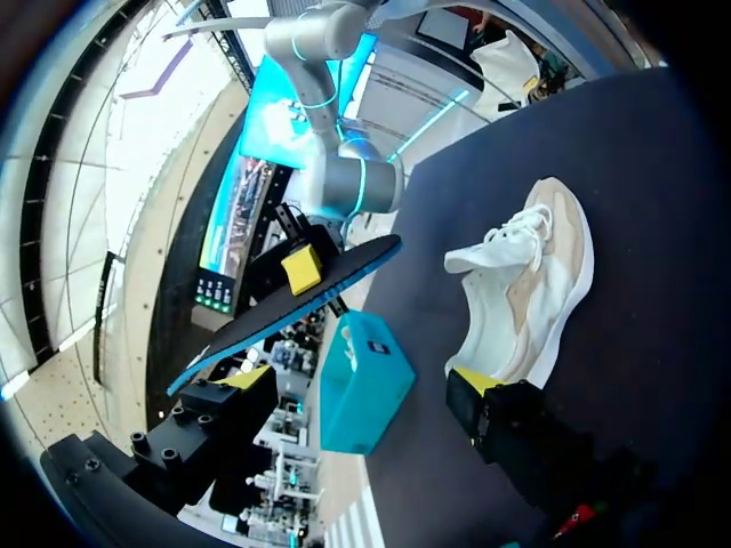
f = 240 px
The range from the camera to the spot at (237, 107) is 432.0 cm.
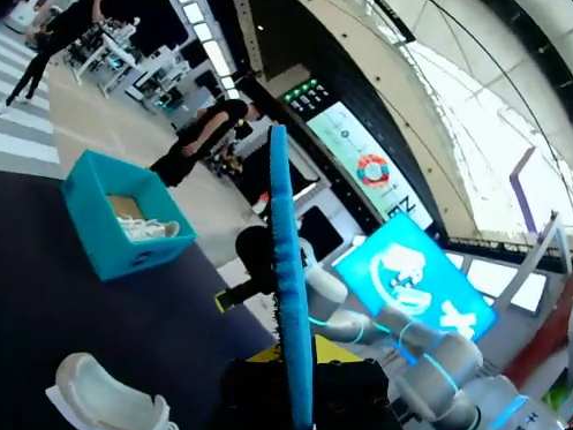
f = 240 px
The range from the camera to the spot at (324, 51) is 636.5 cm.
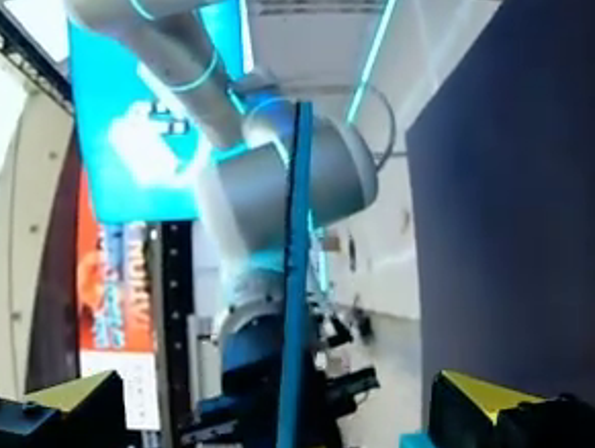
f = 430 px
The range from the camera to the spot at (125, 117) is 143.9 cm.
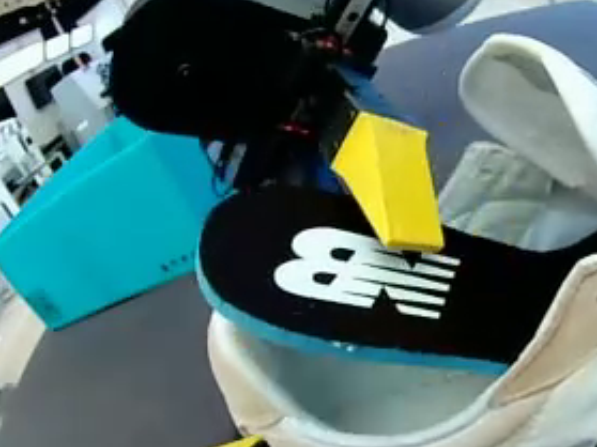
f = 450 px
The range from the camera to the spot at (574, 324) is 9.6 cm.
